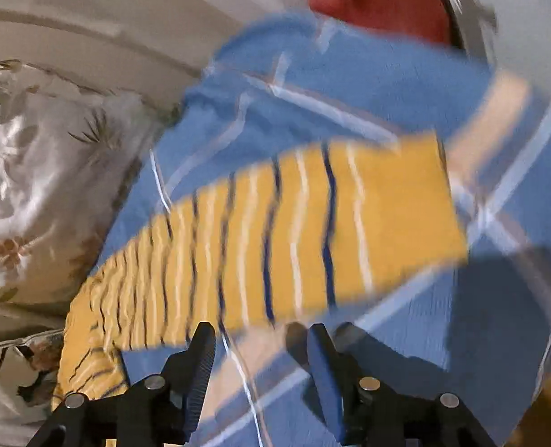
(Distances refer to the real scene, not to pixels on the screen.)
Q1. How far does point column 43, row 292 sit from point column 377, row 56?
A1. 63.0 centimeters

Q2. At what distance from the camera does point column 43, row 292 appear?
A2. 38.4 centimeters

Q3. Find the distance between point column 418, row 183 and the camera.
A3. 14.6 centimeters

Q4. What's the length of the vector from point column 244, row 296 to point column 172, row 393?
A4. 12.7 centimeters

